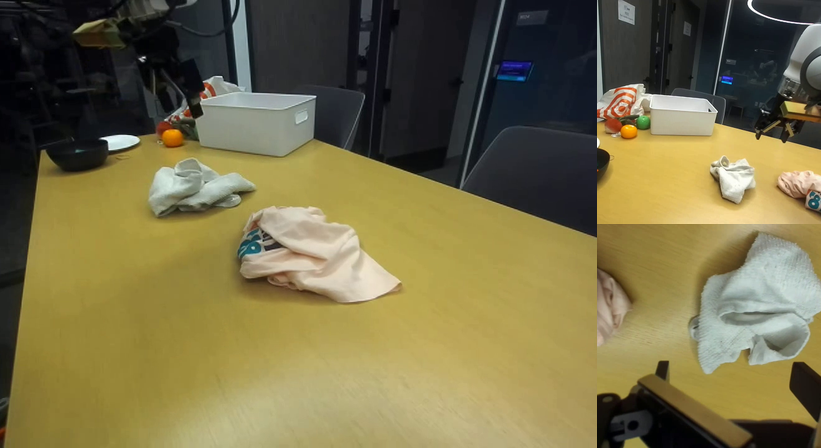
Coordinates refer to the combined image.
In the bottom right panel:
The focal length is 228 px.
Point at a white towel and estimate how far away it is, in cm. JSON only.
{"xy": [768, 286], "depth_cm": 29.4}
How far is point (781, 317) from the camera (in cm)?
31.7
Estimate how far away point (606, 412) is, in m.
0.10
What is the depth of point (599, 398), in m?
0.10
